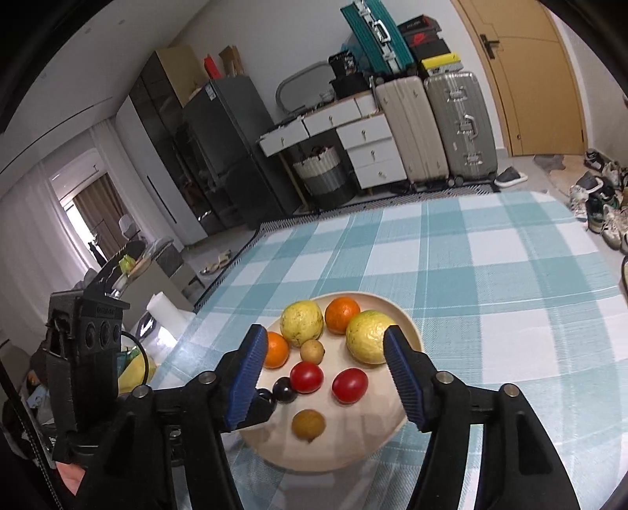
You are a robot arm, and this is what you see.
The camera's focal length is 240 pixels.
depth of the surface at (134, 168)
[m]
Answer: 2.65 meters
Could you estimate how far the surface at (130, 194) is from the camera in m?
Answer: 2.63 meters
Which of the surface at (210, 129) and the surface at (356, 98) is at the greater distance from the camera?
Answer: the surface at (210, 129)
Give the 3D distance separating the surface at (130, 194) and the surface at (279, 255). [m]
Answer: 3.75 meters
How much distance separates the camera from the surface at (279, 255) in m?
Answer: 0.52 meters
